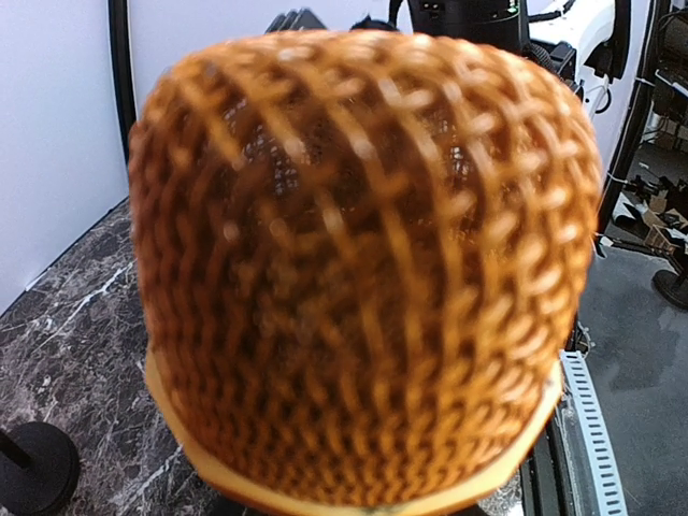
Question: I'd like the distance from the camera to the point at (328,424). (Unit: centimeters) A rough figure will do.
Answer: Approx. 5 centimeters.

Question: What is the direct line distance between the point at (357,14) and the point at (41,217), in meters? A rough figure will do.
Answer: Approx. 0.64 meters.

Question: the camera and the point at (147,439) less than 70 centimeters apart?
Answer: Yep.

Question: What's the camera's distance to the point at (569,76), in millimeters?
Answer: Approx. 202 millimeters.

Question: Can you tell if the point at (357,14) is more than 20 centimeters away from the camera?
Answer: Yep.

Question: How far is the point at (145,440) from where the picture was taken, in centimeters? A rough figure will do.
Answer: Approx. 30 centimeters.

